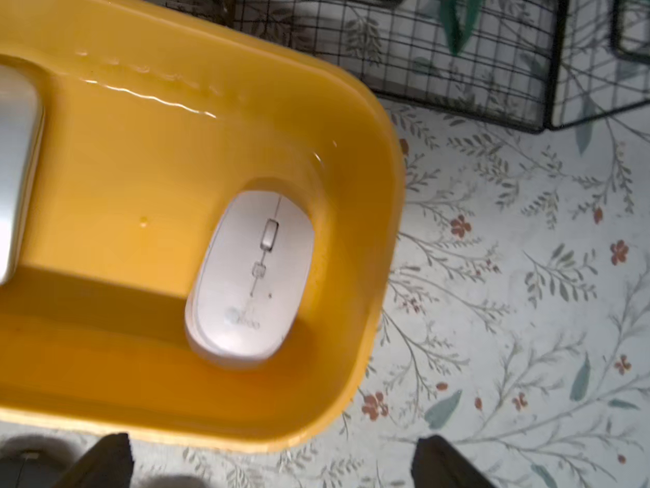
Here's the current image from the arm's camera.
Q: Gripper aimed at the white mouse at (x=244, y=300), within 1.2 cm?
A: no
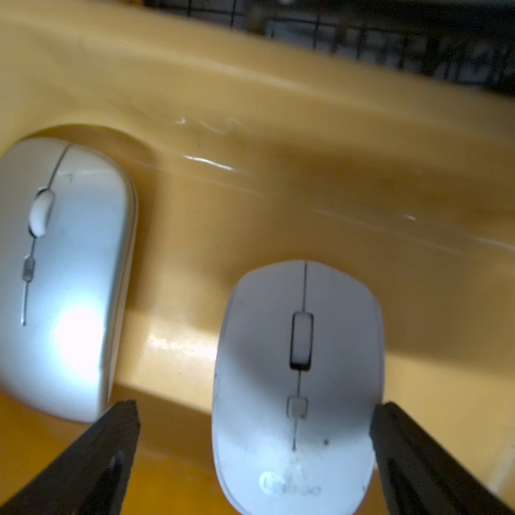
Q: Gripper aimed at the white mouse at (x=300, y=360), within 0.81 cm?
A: no
